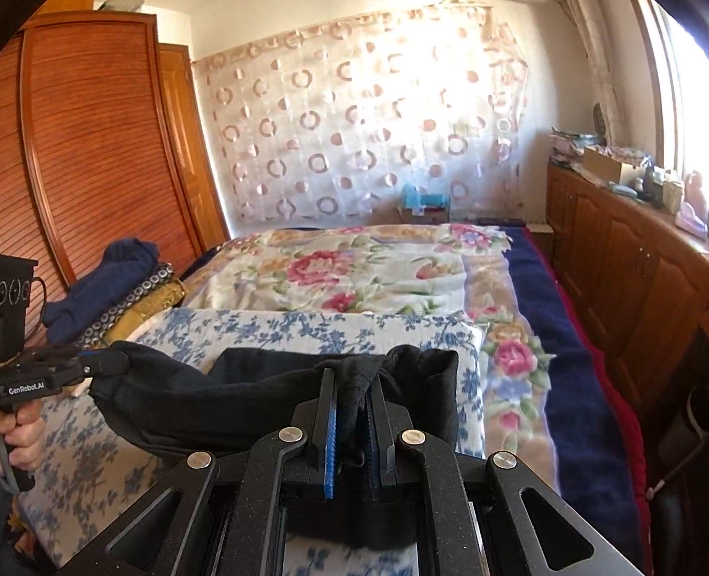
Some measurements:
**Question:** What's the z-distance of the spot at pixel 179,88 from the camera?
A: 2.623 m
B: 0.950 m
C: 1.578 m
**Answer:** C

**Question:** Please tell me the depth of the spot at pixel 301,77 as seen from the camera.
A: 2.958 m
B: 0.884 m
C: 1.617 m
**Answer:** C

**Question:** In this image, which is closer: the spot at pixel 447,263 or the spot at pixel 493,471?
A: the spot at pixel 493,471
B: the spot at pixel 447,263
**Answer:** A

**Question:** Depth reading at the spot at pixel 516,97?
A: 1.396 m
B: 2.504 m
**Answer:** A

**Question:** What is the distance between the camera and the spot at pixel 179,526?
A: 0.020 m
B: 0.038 m
**Answer:** B

**Question:** How far from the spot at pixel 301,77 is the spot at pixel 179,526?
A: 1.193 m
B: 2.180 m
**Answer:** B

**Question:** Find the depth of the spot at pixel 535,267.
A: 1.854 m
B: 0.923 m
**Answer:** B

**Question:** What's the straight distance from the spot at pixel 535,267 over to the spot at pixel 516,97?
A: 7.817 m
B: 1.292 m
C: 4.290 m
D: 2.354 m
**Answer:** B

